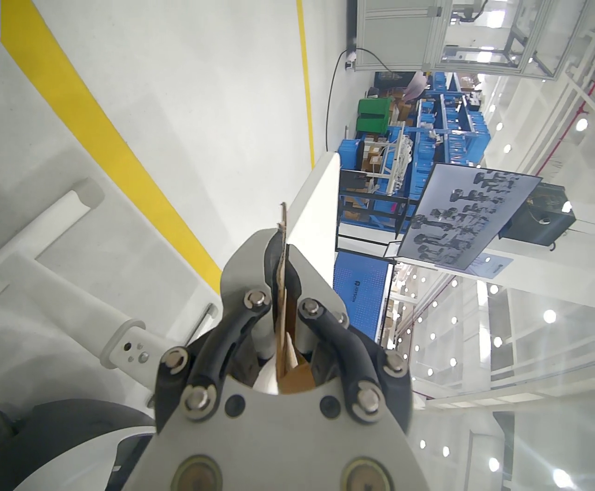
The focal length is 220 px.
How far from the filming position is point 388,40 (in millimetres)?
2134

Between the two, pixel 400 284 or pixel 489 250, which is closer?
pixel 489 250

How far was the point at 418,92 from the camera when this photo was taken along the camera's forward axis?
4142mm

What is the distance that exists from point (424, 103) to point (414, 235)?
3658 mm

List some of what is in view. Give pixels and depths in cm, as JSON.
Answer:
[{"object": "cardboard sheet", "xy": [282, 297], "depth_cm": 11.2}]

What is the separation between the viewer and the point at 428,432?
5506 mm

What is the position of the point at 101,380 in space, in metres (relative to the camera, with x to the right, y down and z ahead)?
(-0.548, 0.390, 0.626)

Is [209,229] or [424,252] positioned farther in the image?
[424,252]

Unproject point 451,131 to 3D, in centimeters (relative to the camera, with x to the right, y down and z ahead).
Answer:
(267.6, -188.4, 339.6)

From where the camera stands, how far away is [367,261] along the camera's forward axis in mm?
4110

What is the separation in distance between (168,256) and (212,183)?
35.6 centimetres

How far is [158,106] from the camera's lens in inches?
25.74

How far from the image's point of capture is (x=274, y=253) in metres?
0.120

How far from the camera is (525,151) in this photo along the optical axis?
4.719 meters

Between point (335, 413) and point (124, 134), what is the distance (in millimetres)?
781

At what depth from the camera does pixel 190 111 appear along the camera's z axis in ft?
2.502

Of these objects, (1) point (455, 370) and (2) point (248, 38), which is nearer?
(2) point (248, 38)

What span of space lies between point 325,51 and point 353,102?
170.1 centimetres
